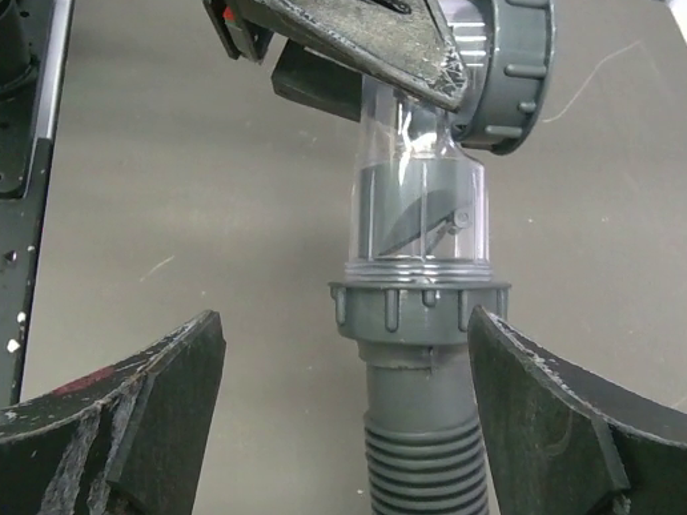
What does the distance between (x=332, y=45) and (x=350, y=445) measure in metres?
0.251

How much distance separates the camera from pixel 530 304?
417 mm

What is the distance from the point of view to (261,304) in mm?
355

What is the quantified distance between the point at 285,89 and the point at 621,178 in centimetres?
41.0

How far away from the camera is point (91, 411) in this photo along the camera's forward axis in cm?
8.0

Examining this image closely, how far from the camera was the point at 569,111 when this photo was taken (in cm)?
52.8

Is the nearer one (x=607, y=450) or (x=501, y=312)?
(x=607, y=450)

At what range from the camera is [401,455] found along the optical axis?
17.3 cm

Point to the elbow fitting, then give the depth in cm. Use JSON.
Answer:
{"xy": [417, 196], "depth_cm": 17.5}

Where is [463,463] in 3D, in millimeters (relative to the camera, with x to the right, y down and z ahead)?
(40, 69, 173)

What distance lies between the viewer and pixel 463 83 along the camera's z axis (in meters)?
0.172

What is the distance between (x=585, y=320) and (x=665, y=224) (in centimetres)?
16.2

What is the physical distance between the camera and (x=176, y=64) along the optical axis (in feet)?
1.361

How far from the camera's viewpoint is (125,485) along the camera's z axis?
0.086 m

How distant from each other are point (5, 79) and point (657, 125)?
23.98 inches

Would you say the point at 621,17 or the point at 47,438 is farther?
the point at 621,17

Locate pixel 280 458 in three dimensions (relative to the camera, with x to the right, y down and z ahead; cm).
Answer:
(-3.8, 12.2, 31.9)

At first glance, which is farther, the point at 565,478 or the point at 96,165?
the point at 96,165
